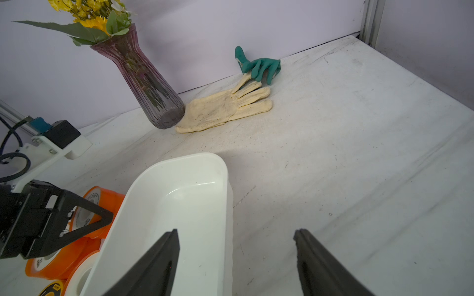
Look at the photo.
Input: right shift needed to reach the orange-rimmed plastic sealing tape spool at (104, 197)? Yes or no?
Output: No
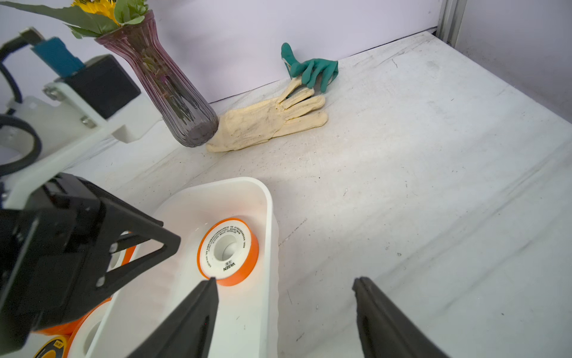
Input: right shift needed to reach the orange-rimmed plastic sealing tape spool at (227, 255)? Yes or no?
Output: No
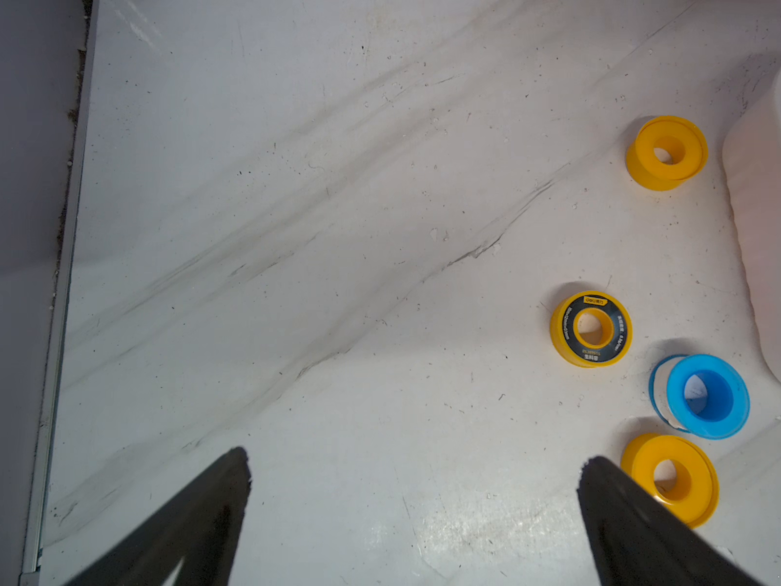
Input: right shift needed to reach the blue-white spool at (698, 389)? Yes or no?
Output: Yes
